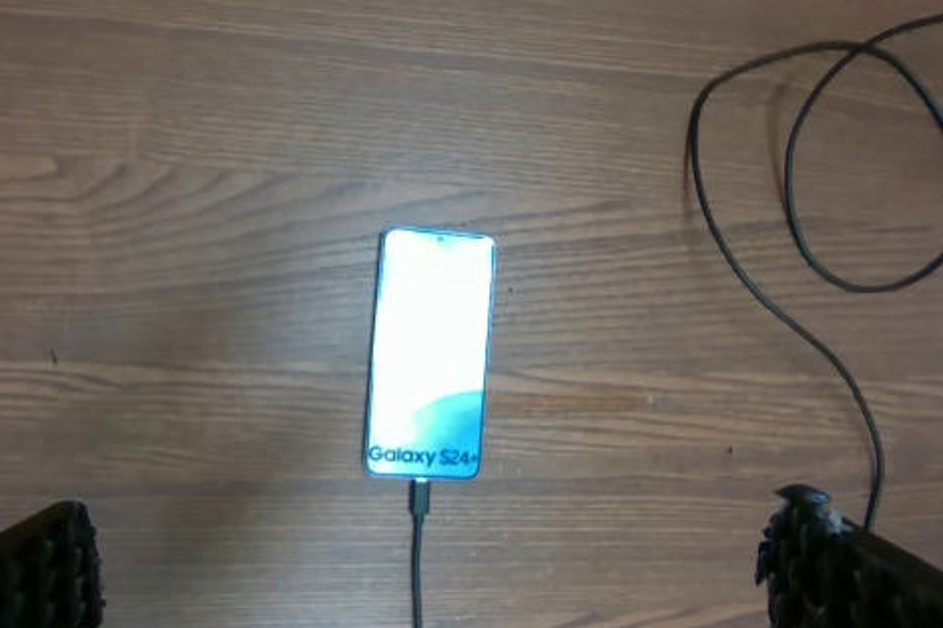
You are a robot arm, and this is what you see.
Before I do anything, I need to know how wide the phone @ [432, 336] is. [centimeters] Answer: about 7.5 cm
